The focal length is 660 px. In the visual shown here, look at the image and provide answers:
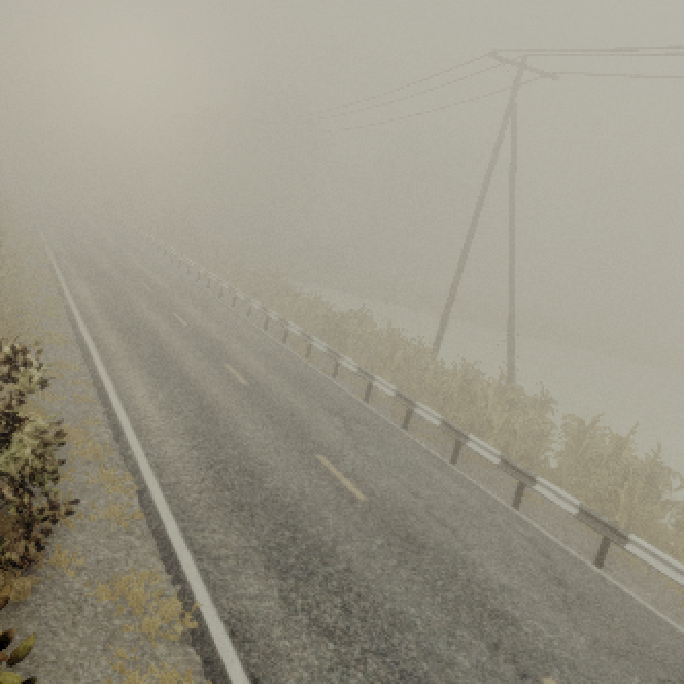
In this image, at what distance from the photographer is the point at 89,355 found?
15.8 m

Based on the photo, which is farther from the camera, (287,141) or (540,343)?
(287,141)

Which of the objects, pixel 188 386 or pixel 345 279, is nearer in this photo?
pixel 188 386

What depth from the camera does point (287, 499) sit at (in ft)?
35.5

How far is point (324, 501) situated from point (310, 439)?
112 inches

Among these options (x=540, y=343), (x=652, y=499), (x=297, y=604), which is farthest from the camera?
(x=540, y=343)

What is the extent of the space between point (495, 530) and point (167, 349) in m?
9.85

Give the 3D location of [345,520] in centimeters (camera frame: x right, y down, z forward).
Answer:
(-3, 276, 1069)

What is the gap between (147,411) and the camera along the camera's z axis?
13022mm

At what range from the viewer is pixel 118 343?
17.3 meters

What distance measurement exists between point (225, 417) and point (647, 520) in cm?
897

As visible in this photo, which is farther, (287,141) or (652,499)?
(287,141)

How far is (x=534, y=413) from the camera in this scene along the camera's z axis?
1822cm

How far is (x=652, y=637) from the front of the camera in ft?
33.5

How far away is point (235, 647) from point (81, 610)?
1735mm

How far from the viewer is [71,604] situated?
7.14m

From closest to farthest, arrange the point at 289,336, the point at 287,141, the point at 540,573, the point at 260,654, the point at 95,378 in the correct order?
the point at 260,654, the point at 540,573, the point at 95,378, the point at 289,336, the point at 287,141

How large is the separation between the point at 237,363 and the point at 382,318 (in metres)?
28.5
